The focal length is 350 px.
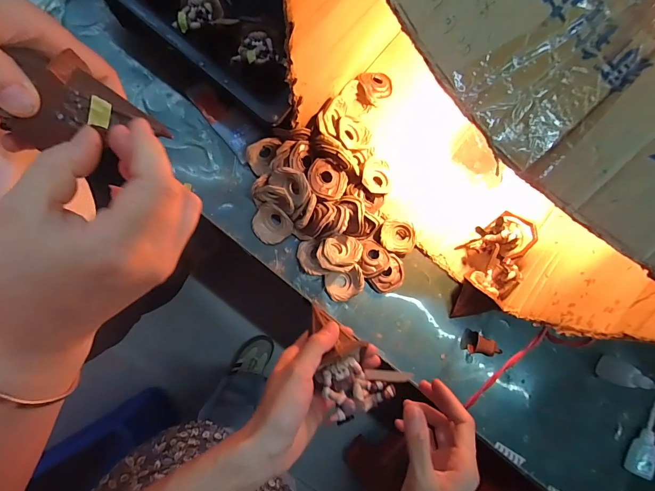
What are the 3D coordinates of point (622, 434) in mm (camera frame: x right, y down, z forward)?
(438, 281, 515)

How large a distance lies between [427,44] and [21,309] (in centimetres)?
25.5

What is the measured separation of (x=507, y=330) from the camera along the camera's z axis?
0.49 meters

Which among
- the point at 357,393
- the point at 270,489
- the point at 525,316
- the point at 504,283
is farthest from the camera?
the point at 270,489

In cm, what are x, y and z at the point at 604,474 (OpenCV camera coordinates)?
(40.2, 33.3, 50.4)

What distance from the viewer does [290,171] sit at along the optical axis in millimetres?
412

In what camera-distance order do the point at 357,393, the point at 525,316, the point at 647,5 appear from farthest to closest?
1. the point at 525,316
2. the point at 357,393
3. the point at 647,5

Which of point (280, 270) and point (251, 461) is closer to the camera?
point (251, 461)

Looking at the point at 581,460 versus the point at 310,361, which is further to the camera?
the point at 581,460

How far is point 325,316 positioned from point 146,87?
36.7cm

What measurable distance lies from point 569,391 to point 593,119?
18.63 inches

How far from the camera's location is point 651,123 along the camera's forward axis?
8.51 inches

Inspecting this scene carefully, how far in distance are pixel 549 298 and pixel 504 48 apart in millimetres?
297

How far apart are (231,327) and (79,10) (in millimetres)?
832

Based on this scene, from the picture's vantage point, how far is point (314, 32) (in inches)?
11.77

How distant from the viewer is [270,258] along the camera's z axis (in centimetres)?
45.8

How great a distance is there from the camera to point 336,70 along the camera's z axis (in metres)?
0.40

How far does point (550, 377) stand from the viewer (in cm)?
52.1

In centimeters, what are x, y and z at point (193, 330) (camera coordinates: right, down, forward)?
(-39.6, 25.1, 102.5)

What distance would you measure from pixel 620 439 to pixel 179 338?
3.266 feet

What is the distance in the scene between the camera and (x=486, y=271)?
0.46 m

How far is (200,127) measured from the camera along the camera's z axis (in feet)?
1.47

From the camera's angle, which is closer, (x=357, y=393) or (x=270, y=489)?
(x=357, y=393)
